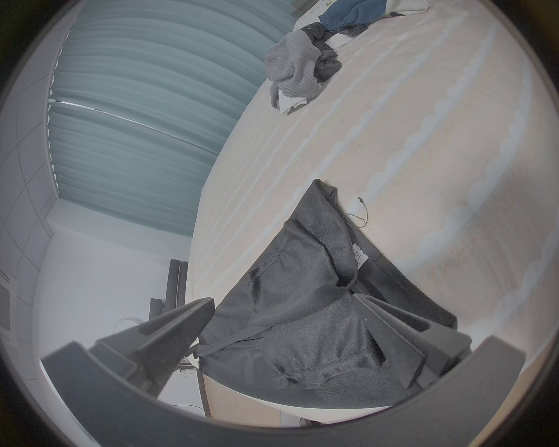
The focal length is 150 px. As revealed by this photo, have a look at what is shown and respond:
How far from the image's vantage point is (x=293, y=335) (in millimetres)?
143

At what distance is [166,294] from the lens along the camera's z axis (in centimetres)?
165.7

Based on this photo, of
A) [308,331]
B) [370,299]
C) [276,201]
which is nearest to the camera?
[370,299]

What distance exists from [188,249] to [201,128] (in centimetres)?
188.5

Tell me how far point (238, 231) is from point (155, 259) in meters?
2.38

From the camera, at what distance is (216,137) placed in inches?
51.84

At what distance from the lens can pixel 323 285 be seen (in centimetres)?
12.8

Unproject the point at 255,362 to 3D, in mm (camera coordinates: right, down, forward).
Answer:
(-35, 203, 172)

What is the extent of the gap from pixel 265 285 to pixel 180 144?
5.586 feet

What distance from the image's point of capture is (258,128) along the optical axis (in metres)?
0.47

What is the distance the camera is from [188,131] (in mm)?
1188

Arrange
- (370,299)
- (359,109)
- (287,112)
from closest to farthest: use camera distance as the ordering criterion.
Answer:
(370,299)
(359,109)
(287,112)

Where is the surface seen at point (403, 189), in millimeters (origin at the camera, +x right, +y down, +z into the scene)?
(109, -30, 108)

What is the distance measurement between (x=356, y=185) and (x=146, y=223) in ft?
9.12

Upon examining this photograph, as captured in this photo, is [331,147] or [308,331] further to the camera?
[331,147]

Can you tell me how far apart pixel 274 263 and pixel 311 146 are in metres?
0.19

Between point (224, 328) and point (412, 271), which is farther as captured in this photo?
point (224, 328)

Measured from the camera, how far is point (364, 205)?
0.14 meters

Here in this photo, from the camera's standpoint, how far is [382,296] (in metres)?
0.10

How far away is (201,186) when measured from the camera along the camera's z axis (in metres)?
1.70

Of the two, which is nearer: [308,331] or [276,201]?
[308,331]

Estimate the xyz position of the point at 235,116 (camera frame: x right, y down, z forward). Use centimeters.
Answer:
(-41.4, -101.0, 120.4)

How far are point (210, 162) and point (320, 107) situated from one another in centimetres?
159.7
